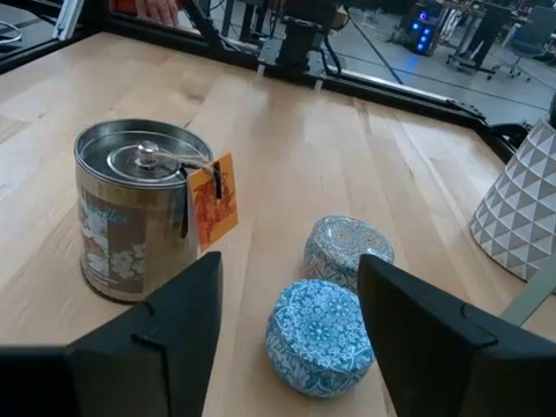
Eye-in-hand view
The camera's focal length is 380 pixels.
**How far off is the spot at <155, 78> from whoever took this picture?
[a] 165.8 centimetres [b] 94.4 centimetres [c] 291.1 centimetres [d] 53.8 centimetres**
[d]

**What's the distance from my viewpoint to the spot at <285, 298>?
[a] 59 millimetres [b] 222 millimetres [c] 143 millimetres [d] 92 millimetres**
[b]

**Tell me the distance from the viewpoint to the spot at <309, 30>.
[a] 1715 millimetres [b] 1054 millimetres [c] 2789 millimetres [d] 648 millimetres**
[d]

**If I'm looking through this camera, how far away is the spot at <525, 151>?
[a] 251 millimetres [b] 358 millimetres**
[b]

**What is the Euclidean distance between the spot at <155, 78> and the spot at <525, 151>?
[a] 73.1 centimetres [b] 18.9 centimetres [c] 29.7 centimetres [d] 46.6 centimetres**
[d]

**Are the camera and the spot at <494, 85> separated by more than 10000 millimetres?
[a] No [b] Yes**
[a]

